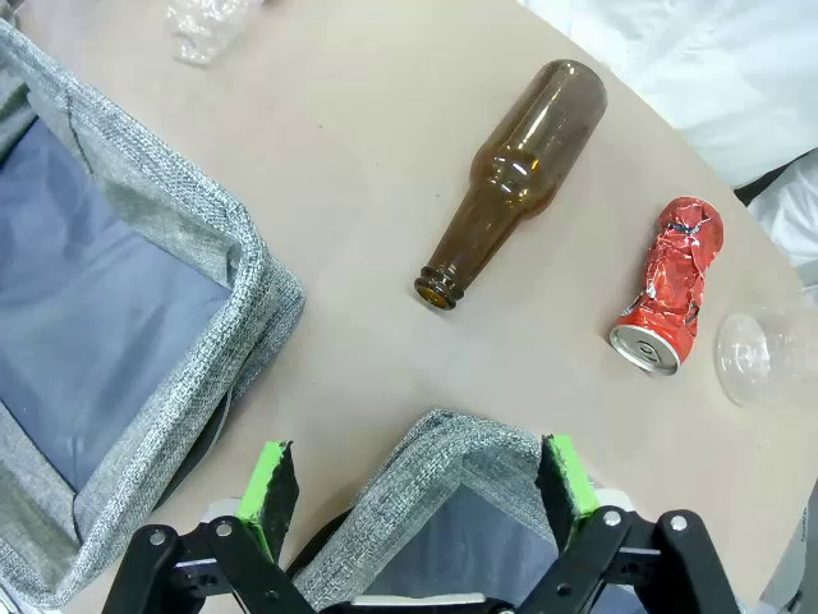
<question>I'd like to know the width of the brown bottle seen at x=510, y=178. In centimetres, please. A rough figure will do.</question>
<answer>5 centimetres</answer>
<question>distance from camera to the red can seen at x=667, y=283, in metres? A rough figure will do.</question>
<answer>0.27 metres</answer>
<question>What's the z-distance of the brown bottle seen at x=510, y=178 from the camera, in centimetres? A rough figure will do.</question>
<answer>25 centimetres</answer>
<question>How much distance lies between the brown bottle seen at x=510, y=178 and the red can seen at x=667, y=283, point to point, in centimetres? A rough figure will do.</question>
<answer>13 centimetres</answer>
